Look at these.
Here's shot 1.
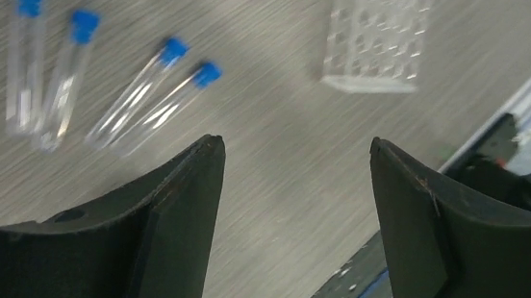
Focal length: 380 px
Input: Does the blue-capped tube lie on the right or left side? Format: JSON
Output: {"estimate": "left"}
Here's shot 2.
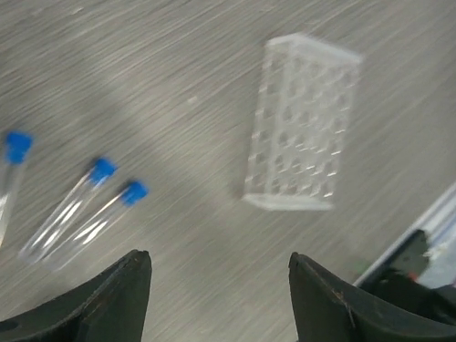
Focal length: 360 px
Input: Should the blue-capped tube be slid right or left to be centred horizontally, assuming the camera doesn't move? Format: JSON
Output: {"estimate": "right"}
